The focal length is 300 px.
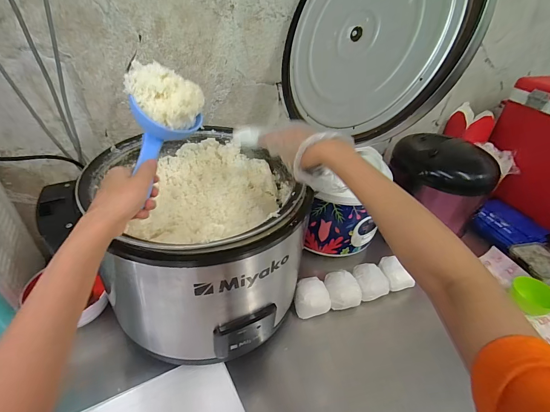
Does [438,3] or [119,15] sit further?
[119,15]

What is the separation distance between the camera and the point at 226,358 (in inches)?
21.49

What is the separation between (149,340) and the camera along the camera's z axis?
0.514m

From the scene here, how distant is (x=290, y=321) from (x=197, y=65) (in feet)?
1.847

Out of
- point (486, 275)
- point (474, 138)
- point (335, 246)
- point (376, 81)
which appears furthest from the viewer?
point (474, 138)

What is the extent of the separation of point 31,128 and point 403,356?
83.8 cm

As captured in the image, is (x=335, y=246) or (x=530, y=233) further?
(x=530, y=233)

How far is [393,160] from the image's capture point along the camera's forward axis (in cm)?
81.1

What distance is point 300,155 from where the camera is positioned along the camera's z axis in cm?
39.4

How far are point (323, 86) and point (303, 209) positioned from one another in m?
0.242

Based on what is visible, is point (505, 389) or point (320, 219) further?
point (320, 219)

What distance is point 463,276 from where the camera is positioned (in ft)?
0.930

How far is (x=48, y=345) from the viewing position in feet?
0.762

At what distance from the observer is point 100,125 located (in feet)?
2.019

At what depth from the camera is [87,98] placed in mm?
579

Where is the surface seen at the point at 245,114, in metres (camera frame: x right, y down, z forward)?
(-0.071, -0.220, 0.724)

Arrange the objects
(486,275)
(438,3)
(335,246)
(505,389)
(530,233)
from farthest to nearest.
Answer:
(530,233) > (335,246) > (438,3) > (486,275) > (505,389)

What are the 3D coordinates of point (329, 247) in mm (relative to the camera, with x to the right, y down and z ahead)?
(135, 101, 736)

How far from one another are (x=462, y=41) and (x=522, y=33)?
2.760 ft

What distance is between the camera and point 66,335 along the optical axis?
0.246 m

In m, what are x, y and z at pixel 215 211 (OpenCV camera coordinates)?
(-0.110, 0.011, 0.553)

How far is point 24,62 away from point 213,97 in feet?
1.076

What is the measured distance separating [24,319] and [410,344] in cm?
61.4
